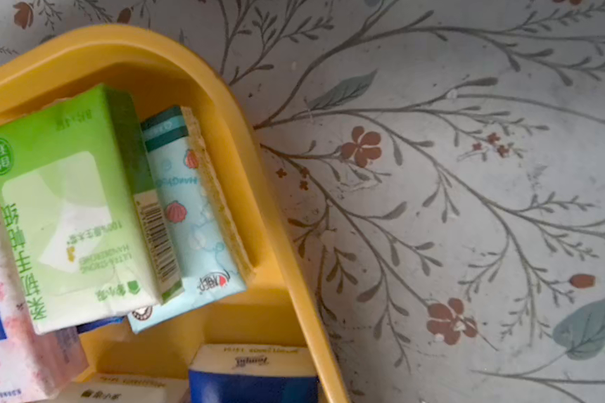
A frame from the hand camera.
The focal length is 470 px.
Which side should I shove the pale blue packet located at (203, 233) from, right or left, so it slides out of the frame across the closer side edge?
a) left
b) right
b
Claim one: the green packet located at (77, 192) sits left of the pale blue packet located at (203, 233). Claim two: the green packet located at (77, 192) sits right of the pale blue packet located at (203, 233). Which claim is true, the second claim or the first claim?
a) the second claim
b) the first claim
b
Would tapping the green packet located at (77, 192) from the right move it closer to the middle of the image?
a) yes
b) no
b
